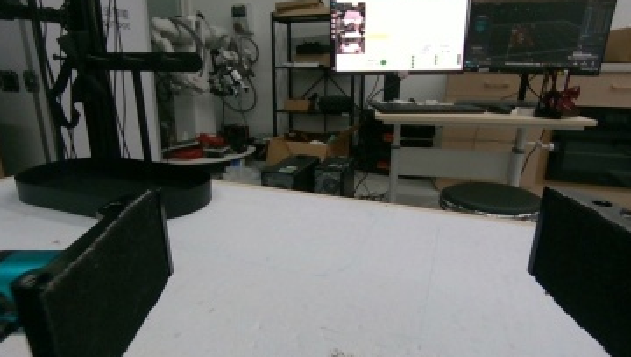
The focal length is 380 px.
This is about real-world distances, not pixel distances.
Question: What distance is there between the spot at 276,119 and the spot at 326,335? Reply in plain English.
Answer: The 3D distance between the spot at 276,119 and the spot at 326,335 comes to 3.17 m.

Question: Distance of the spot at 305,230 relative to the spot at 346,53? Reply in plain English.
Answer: The vector from the spot at 346,53 to the spot at 305,230 has a length of 1.50 m.

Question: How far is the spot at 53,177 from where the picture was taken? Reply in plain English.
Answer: Measured from the camera, the spot at 53,177 is 0.58 m away.

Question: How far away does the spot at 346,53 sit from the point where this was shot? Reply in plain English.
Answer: The estimated depth of the spot at 346,53 from the camera is 1.78 m.

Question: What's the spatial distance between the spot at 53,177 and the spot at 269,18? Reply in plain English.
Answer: In the real scene, the spot at 53,177 and the spot at 269,18 are separated by 3.20 m, point to point.

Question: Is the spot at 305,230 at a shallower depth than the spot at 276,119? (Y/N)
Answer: Y

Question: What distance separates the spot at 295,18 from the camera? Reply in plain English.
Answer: As far as I can tell, the spot at 295,18 is 3.10 m from the camera.

